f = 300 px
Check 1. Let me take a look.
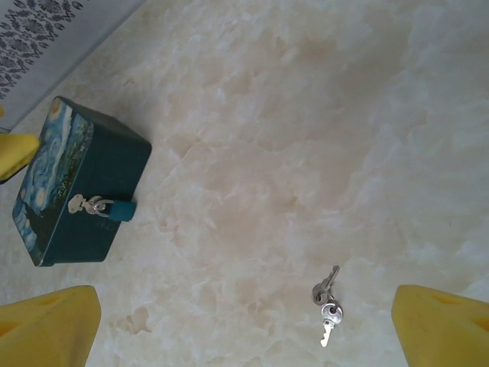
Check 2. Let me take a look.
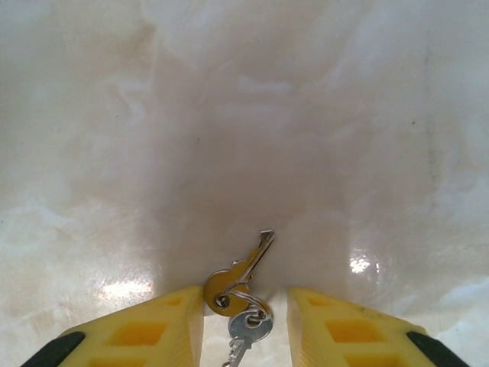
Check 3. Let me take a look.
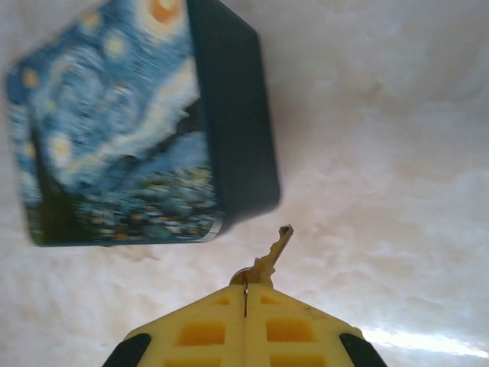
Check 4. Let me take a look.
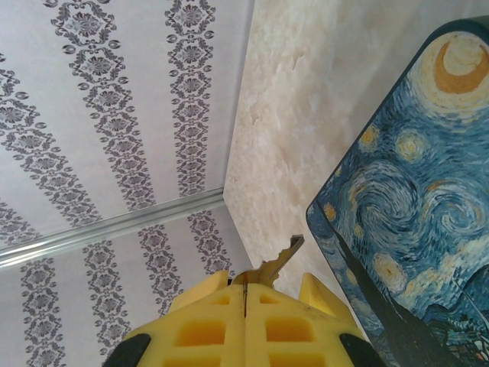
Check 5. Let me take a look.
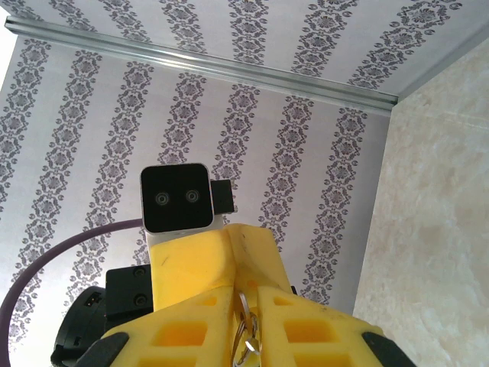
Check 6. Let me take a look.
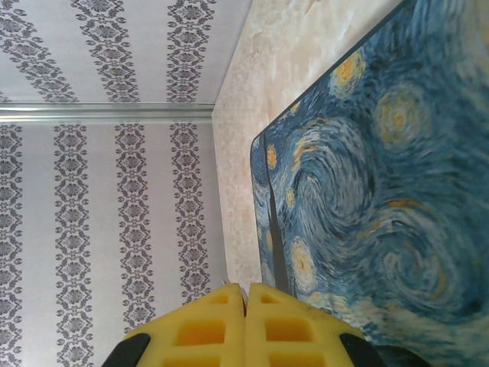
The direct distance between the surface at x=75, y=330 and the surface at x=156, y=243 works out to 246 millimeters.
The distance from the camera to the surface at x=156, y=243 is 721 millimeters.
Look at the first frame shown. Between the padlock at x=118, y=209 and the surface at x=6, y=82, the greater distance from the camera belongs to the surface at x=6, y=82.
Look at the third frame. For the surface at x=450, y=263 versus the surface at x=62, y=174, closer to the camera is the surface at x=450, y=263.
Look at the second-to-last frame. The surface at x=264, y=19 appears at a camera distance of 537 millimeters.
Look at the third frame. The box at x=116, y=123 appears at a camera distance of 158 millimeters.
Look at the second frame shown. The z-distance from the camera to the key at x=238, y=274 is 89 millimeters.
